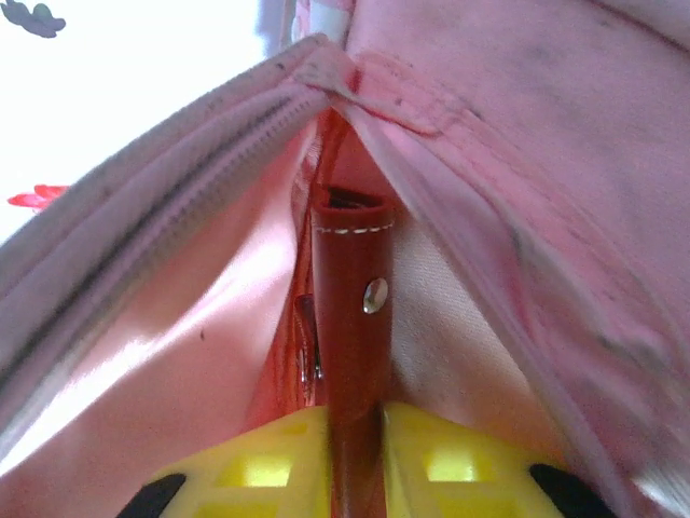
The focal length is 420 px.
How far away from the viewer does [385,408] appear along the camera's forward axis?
8.6 cm

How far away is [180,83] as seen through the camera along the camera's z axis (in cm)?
44.2

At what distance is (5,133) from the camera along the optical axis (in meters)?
0.43

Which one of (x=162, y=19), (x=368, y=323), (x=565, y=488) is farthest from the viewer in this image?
(x=162, y=19)

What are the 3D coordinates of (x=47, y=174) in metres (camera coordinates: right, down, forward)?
(-0.365, -0.104, 0.505)

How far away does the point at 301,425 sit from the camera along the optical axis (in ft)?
0.26

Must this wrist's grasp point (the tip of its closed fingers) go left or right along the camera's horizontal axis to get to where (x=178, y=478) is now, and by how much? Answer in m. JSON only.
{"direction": "left", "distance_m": 0.027}

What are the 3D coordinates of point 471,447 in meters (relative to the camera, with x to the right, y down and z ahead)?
(0.021, 0.032, 0.071)

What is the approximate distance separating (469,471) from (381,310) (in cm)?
3.2

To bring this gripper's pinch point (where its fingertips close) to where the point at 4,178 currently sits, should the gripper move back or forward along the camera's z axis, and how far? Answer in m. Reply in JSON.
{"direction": "forward", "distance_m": 0.394}

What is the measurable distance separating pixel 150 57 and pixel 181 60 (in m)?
0.03

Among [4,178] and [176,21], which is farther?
[4,178]

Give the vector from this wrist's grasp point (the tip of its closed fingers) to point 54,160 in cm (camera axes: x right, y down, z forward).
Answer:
(-34.6, -15.3, 39.4)

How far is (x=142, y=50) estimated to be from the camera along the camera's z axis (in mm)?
396

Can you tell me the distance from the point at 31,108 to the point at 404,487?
1.695 ft

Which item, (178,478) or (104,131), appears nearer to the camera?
(178,478)

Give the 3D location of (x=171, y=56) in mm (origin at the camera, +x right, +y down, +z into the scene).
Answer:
(-174, -200, 411)

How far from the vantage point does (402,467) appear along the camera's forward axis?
0.212ft

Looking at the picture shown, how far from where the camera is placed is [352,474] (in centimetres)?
8.7

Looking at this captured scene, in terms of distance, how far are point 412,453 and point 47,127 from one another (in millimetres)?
528

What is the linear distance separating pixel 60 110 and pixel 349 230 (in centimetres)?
48.6

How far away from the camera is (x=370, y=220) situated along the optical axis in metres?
0.07

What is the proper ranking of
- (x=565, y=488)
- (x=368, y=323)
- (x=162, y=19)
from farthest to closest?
(x=162, y=19) → (x=368, y=323) → (x=565, y=488)

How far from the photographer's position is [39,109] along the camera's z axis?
42.0cm

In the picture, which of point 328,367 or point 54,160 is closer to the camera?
point 328,367

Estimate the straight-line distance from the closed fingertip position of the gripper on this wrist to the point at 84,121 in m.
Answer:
0.49
